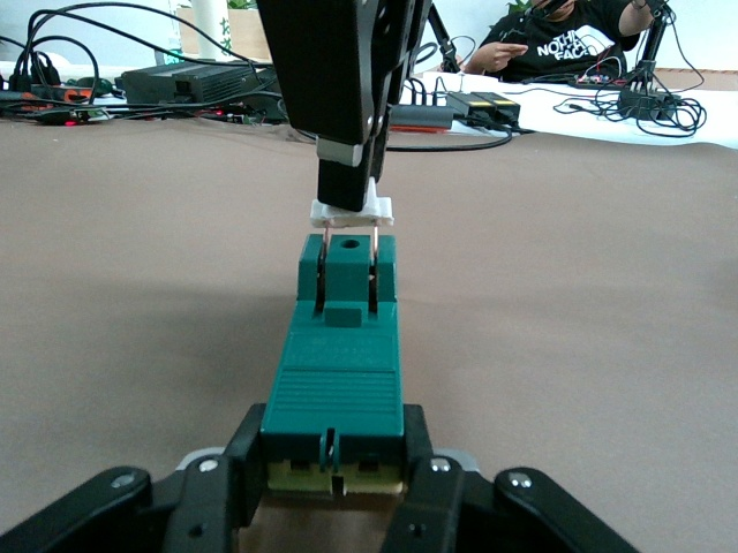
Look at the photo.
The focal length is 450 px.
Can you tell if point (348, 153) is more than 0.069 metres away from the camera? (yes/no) yes
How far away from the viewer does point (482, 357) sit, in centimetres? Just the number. 20.6
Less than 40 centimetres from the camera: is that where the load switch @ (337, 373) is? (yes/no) yes
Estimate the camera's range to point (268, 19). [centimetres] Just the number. 13.4
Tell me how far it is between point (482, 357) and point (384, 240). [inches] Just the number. 2.8
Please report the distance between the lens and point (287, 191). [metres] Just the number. 0.388
